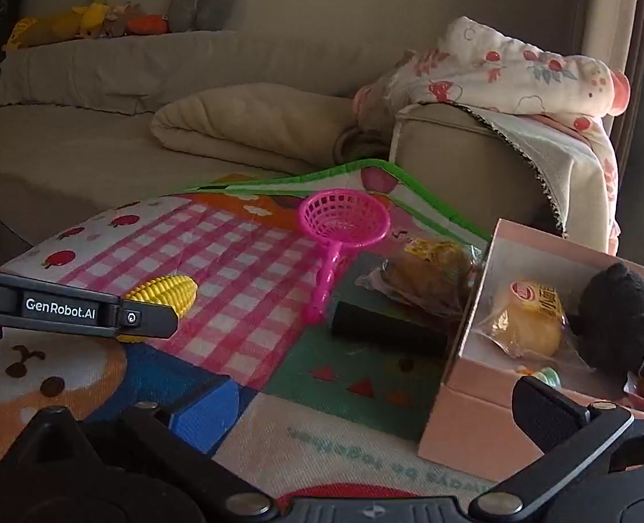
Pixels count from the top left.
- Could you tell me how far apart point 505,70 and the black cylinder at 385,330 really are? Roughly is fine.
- Taking depth into account, point 505,70 and the black cylinder at 385,330 are 405 mm apart.
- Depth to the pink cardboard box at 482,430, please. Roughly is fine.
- The distance from the camera to the pink cardboard box at 482,430 comes out to 174 mm.
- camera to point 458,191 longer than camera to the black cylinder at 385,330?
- yes
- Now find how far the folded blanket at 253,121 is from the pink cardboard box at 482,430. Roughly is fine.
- In the real scene, the pink cardboard box at 482,430 and the folded blanket at 253,121 are separated by 700 mm, point to point.
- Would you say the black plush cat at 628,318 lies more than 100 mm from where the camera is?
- yes
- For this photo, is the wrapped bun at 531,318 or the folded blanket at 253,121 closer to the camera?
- Of the wrapped bun at 531,318 and the folded blanket at 253,121, the lower depth value goes to the wrapped bun.
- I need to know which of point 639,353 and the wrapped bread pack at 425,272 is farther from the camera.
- Depth comparison of point 639,353 and the wrapped bread pack at 425,272: the farther is the wrapped bread pack at 425,272.
